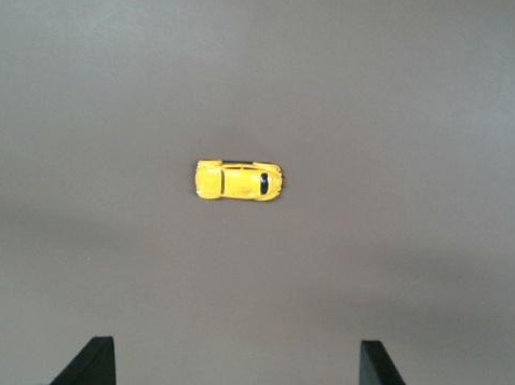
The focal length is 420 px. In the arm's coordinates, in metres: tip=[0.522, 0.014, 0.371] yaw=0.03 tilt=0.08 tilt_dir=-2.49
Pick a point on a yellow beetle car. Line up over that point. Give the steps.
Yellow beetle car: pixel (233, 179)
Going straight down, the gripper lands at: (274, 199)
Error right in the picture ≈ -0.046 m
Error up in the picture ≈ 0.027 m
Picture right, in the arm's axes = (cos(yaw), sin(yaw)) = (cos(0.03), sin(0.03)) = (1.000, 0.030)
Picture up, in the arm's axes = (-sin(yaw), cos(yaw)) = (-0.030, 1.000)
Move = error right × picture right + error up × picture up = -0.046 × (1.000, 0.030) + 0.027 × (-0.030, 1.000) = (-0.047, 0.026) m
Target = tip + move = (0.522, 0.014) + (-0.047, 0.026) = (0.475, 0.040) m
Distance to move = √((-0.047)² + 0.026²) = 0.054 m
Lined up already (within 0.02 m)? 0.054 ≥ 0.02, so no
